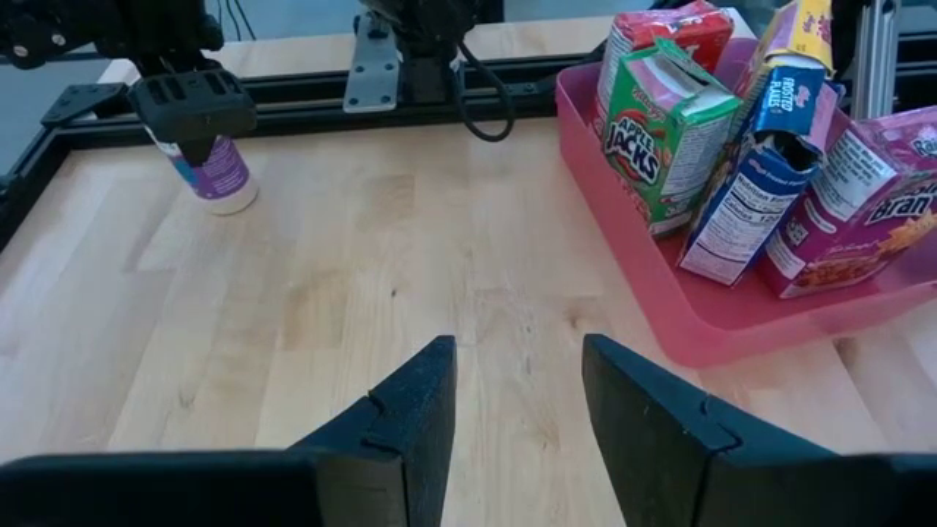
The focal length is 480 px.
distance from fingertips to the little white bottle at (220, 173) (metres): 0.33
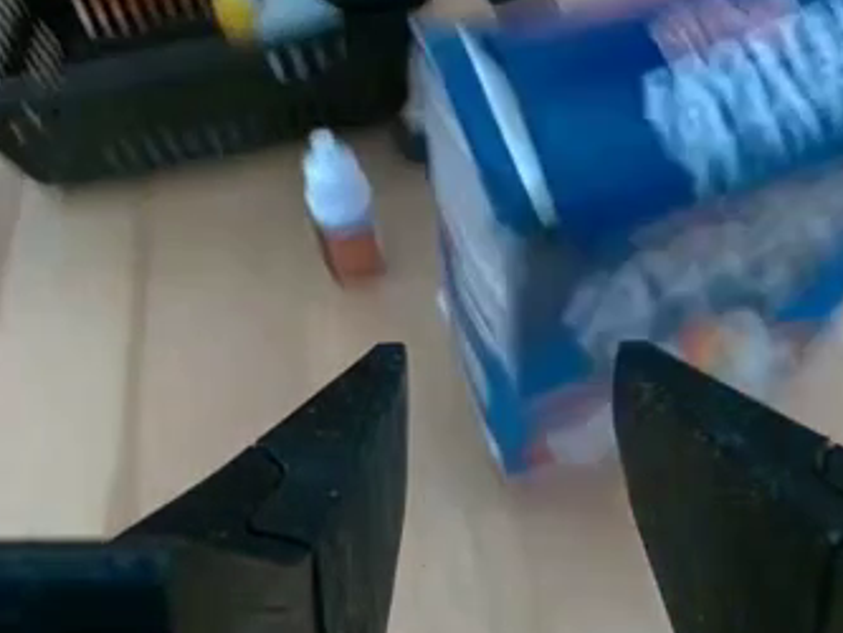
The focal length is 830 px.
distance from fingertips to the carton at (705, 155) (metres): 0.04
